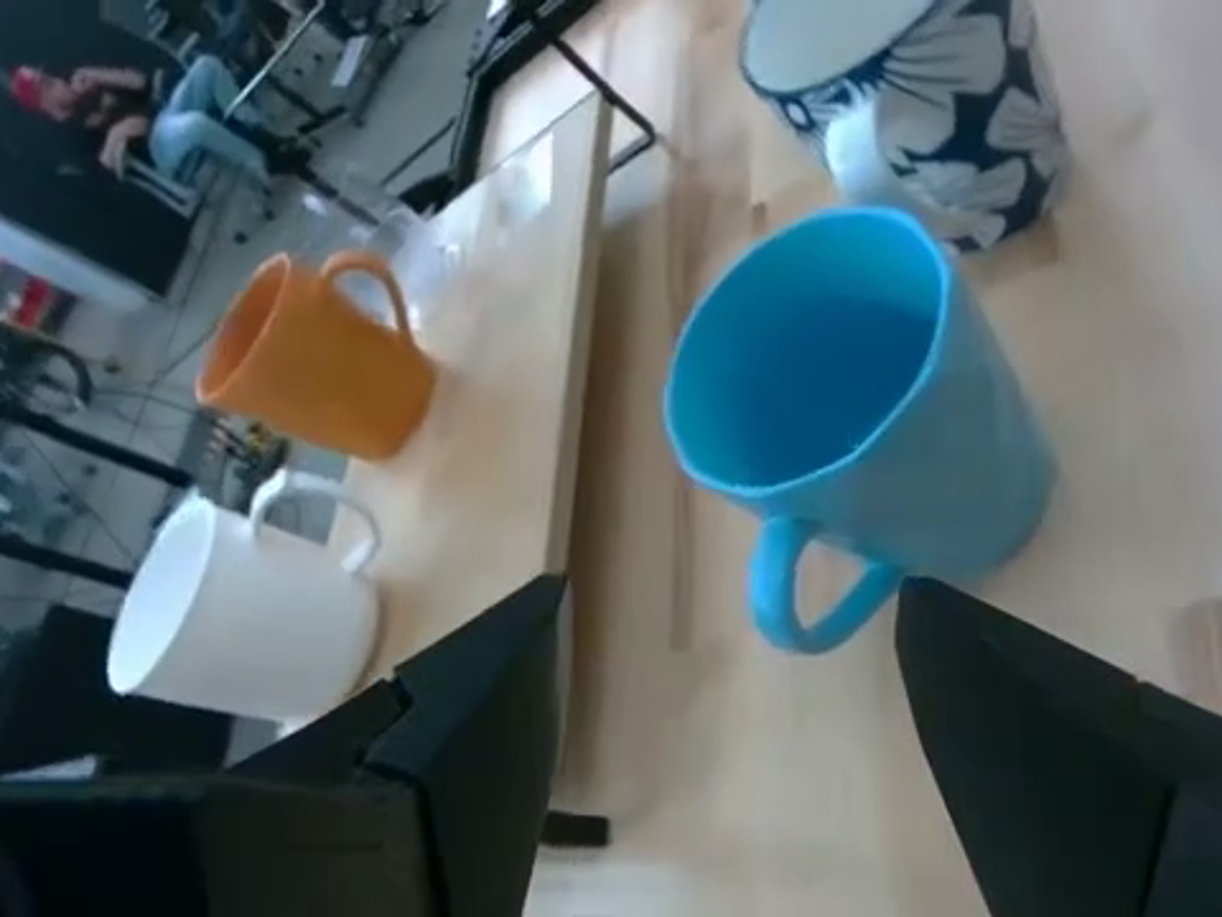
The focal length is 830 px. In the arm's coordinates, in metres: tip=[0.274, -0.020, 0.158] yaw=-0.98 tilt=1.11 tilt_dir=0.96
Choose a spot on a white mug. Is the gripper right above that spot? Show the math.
White mug: pixel (243, 635)
Spot straight below the gripper: (1079, 835)
Gap right in the picture ≈ -0.276 m
Gap up in the picture ≈ 0.097 m
Picture right, in the arm's axes = (cos(yaw), sin(yaw)) = (cos(-0.98), sin(-0.98)) = (0.557, -0.830)
Picture up, in the arm's axes = (-sin(yaw), cos(yaw)) = (0.830, 0.557)
Move = gap right × picture right + gap up × picture up = -0.276 × (0.557, -0.830) + 0.097 × (0.830, 0.557) = (-0.073, 0.283) m
New position = tip + move = (0.274, -0.020) + (-0.073, 0.283) = (0.201, 0.263) m
Distance to move = √((-0.073)² + 0.283²) = 0.292 m
Lined up (within 0.02 m)? 0.292 ≥ 0.02, so no
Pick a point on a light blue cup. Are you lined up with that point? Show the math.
Light blue cup: pixel (849, 416)
Spot straight below the gripper: (1079, 835)
Gap right in the picture ≈ -0.029 m
Gap up in the picture ≈ 0.136 m
Picture right, in the arm's axes = (cos(yaw), sin(yaw)) = (cos(-0.98), sin(-0.98)) = (0.557, -0.830)
Picture up, in the arm's axes = (-sin(yaw), cos(yaw)) = (0.830, 0.557)
Move = gap right × picture right + gap up × picture up = -0.029 × (0.557, -0.830) + 0.136 × (0.830, 0.557) = (0.097, 0.100) m
New position = tip + move = (0.274, -0.020) + (0.097, 0.100) = (0.371, 0.080) m
Distance to move = √(0.097² + 0.100²) = 0.139 m
Lined up (within 0.02 m)? 0.139 ≥ 0.02, so no
